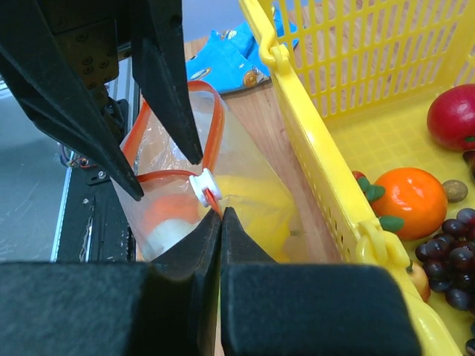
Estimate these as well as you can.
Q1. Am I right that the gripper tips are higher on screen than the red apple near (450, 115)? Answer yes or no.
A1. No.

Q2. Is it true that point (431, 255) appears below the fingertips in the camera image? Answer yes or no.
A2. Yes.

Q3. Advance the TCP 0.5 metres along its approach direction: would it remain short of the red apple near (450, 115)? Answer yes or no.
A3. no

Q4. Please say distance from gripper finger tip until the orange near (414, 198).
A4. About 26 centimetres straight-line.

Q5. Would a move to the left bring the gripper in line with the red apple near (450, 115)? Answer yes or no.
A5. no

